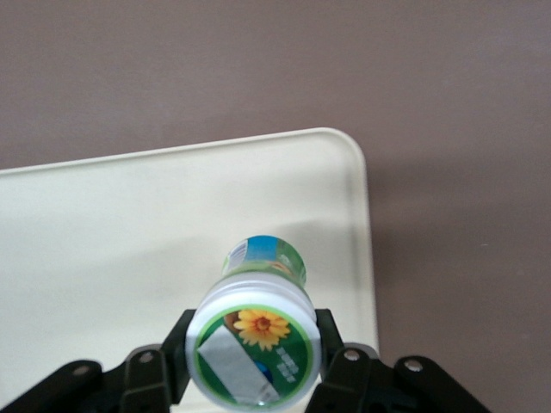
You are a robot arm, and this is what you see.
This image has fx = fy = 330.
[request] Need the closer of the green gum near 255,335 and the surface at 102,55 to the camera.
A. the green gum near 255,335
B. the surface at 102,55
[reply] A
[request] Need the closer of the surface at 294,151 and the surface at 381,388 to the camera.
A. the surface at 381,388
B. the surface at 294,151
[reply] A
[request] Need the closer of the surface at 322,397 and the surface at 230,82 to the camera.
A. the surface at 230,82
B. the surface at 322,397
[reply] B
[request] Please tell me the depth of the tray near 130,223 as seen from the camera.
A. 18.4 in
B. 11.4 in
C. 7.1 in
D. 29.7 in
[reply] B
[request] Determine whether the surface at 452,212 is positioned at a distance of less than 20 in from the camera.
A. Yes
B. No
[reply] A
